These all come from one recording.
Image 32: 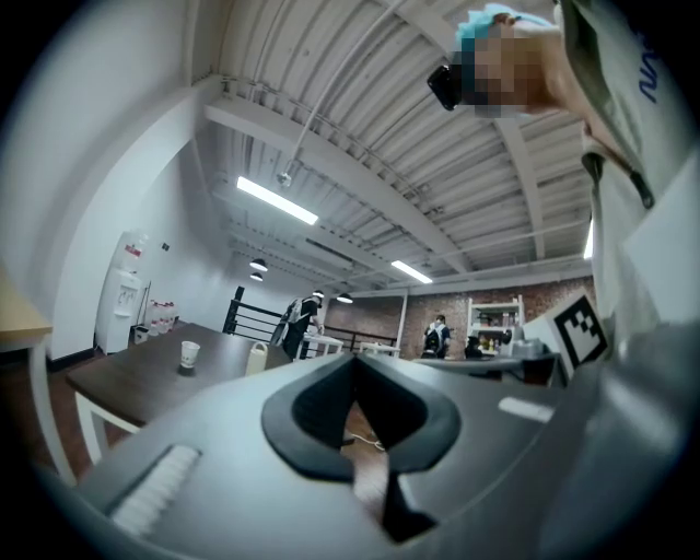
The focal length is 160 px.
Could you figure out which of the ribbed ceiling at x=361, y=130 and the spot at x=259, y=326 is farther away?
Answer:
the spot at x=259, y=326
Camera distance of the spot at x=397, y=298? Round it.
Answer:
about 4.9 m
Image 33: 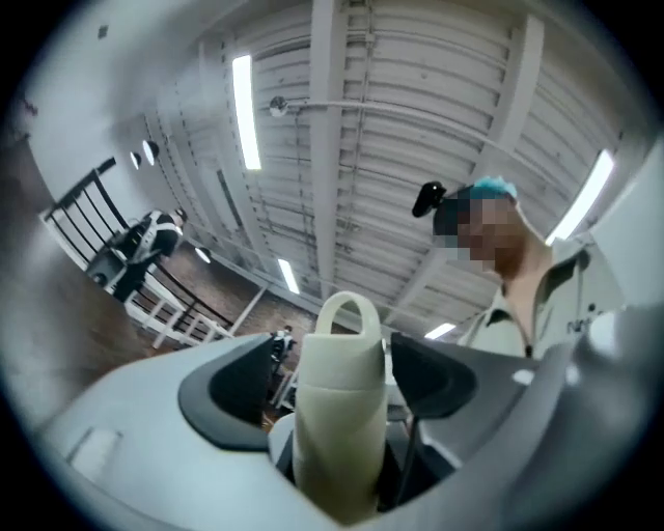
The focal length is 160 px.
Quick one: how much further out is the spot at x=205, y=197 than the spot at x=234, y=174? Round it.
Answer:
about 0.9 m
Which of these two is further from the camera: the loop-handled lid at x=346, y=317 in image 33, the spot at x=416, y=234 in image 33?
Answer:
the loop-handled lid at x=346, y=317 in image 33
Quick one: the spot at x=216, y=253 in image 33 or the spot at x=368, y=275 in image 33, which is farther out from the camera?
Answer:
the spot at x=216, y=253 in image 33
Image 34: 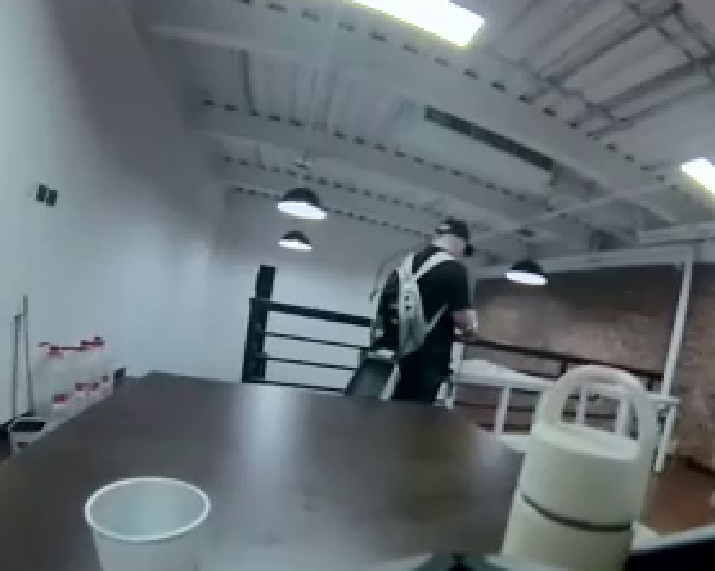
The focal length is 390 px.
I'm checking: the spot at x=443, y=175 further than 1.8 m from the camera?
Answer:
yes
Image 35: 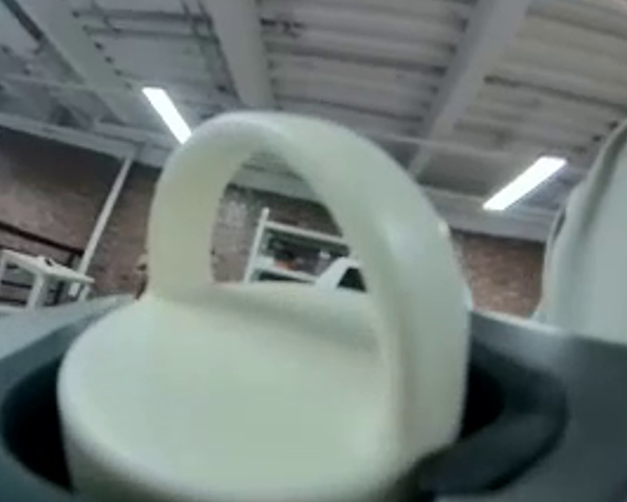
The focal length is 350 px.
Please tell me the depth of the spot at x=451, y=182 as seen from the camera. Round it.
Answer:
about 4.0 m
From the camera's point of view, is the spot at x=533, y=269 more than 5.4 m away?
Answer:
no
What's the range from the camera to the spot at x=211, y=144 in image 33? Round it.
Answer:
about 2.1 m
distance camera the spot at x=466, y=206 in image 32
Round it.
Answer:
about 1.9 m
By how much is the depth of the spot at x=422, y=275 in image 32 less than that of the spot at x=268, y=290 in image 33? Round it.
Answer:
1.2 m
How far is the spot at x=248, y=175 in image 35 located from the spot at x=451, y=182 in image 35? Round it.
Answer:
about 2.4 m
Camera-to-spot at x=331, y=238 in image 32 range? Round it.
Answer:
about 3.5 m
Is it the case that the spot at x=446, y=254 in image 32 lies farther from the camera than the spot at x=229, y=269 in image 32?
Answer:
no
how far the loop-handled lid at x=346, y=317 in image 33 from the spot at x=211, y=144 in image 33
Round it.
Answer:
about 4.8 m
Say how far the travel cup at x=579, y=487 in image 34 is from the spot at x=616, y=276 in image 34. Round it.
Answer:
about 5.2 m
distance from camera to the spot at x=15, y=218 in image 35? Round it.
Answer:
about 3.7 m
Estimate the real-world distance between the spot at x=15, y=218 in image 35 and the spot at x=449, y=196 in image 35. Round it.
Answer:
about 5.4 m
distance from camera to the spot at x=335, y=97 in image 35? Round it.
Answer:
about 2.9 m
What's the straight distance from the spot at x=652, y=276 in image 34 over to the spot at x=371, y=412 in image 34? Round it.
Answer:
about 4.5 m
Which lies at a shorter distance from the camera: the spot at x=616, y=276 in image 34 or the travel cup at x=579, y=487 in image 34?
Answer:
the travel cup at x=579, y=487 in image 34
